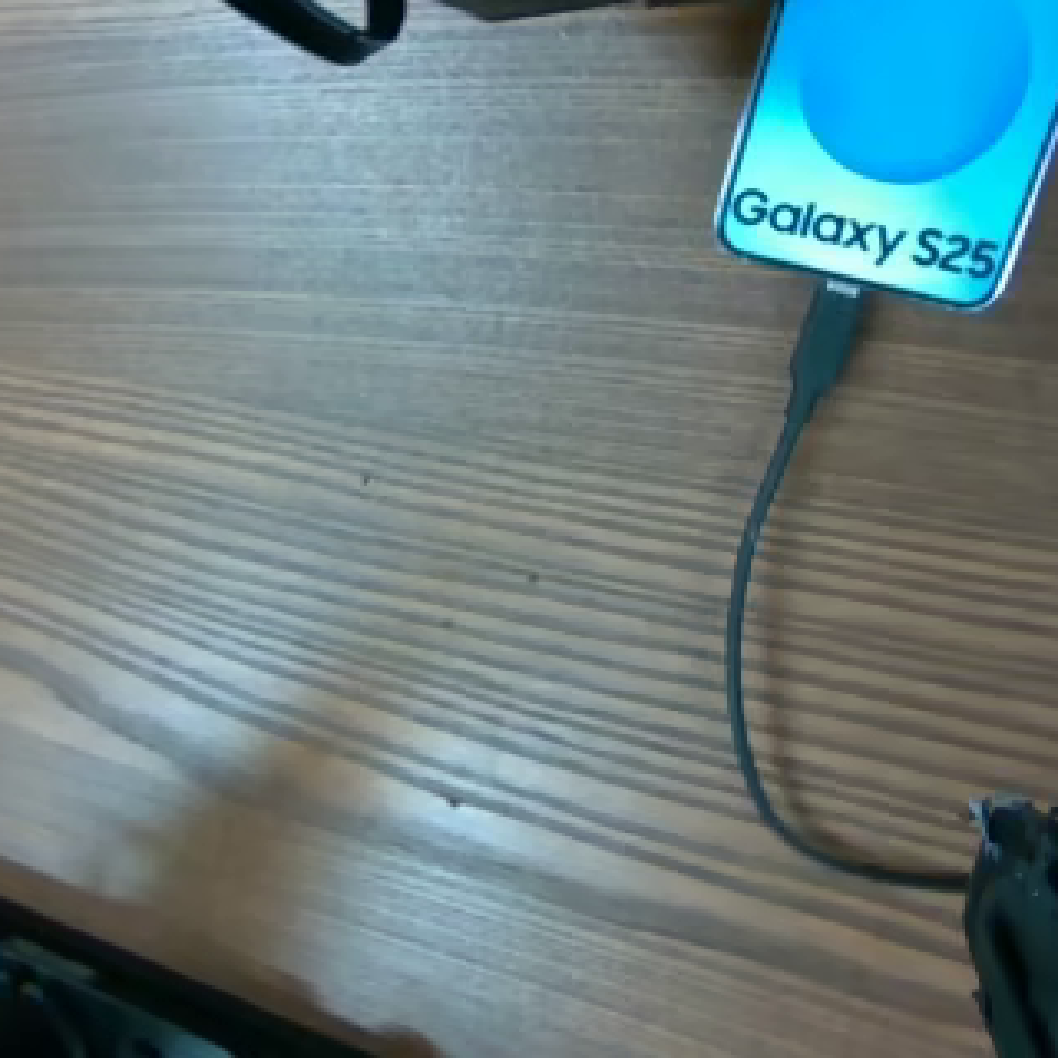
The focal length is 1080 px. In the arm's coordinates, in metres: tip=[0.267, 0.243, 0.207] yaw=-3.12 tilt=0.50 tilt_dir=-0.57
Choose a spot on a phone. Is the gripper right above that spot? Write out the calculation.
Phone: at (924, 51)
Where the gripper would land: (788, 475)
Error right in the image ~ 0.027 m
Error up in the image ~ 0.105 m
Image right, in the arm's axes = (cos(yaw), sin(yaw)) = (cos(-3.12), sin(-3.12)) = (-1.000, -0.022)
Image up, in the arm's axes = (-sin(yaw), cos(yaw)) = (0.022, -1.000)
Move = error right * image right + error up * image up = 0.027 * (-1.000, -0.022) + 0.105 * (0.022, -1.000) = (-0.025, -0.106) m
New position = tip + move = (0.267, 0.243) + (-0.025, -0.106) = (0.242, 0.137) m
Distance to move = sqrt((-0.025)**2 + (-0.106)**2) = 0.109 m
Lined up (within 0.02 m)? 0.109 >= 0.02, so no
